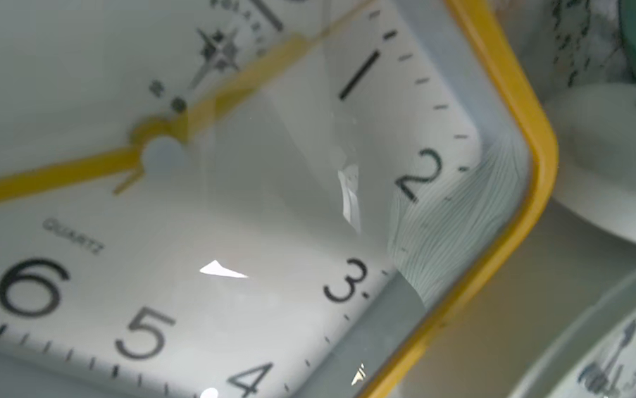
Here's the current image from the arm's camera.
For this image, determine the depth of point (625, 73). Give it in cm. Tell me briefly.
=> Close to 17.1 cm.
Point (520, 382) closer than 6 cm to the lens?
=> no
Which would the camera see as farther away: point (608, 32) or point (519, 17)? Tell me briefly.
=> point (608, 32)
Need depth of point (475, 246) from the camera. Give it in cm. Tell me briefly.
=> Estimated at 10.5 cm.
What is the true 3D distance from point (625, 73) to point (358, 360), in cm? Tell me briefly.
=> That's roughly 13.6 cm.
Give the depth of point (358, 360) relative to the camera. Give it in cm. Tell me briefly.
=> About 11.2 cm from the camera.
What's the distance to point (281, 263) from the camera position, in cm? Tell me briefly.
=> Around 9.4 cm.
Could you tell me how far apart point (519, 17) and point (520, 382) really are, in cm? Tell me briefly.
=> The distance is about 9.0 cm.
